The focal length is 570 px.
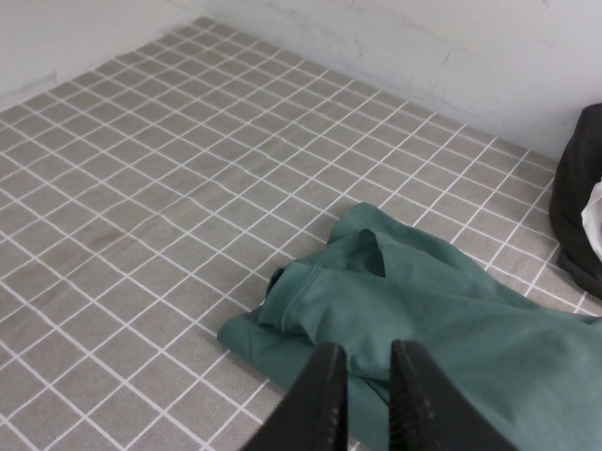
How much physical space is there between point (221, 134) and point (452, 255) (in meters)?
0.36

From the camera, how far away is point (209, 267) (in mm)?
596

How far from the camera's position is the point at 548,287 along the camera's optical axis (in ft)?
1.84

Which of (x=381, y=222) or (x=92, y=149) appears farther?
(x=92, y=149)

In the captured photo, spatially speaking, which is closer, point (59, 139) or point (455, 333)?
point (455, 333)

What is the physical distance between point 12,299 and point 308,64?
547 millimetres

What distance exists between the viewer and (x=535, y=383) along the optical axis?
0.41 meters

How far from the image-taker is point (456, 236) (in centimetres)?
62.0

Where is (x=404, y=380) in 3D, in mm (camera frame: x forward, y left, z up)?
(96, -18, -27)

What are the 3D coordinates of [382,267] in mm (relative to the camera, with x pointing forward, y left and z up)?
(545, -79, -40)

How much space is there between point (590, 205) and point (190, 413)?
424 mm

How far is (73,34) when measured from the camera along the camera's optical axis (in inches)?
38.67

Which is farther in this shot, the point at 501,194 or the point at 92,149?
the point at 92,149

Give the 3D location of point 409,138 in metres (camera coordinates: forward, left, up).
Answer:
(0.759, -0.146, 0.118)

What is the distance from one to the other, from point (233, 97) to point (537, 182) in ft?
1.43

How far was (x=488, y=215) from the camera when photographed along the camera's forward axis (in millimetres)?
643

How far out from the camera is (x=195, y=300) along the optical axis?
0.56 metres

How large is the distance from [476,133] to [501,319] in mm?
364

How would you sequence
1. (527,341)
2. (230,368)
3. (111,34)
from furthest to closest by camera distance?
(111,34) → (230,368) → (527,341)

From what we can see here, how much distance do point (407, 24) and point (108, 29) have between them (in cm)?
51.7

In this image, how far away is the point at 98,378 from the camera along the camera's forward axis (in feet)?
1.65

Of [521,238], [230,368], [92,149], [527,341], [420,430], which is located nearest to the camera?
[420,430]

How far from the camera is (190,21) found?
3.337ft
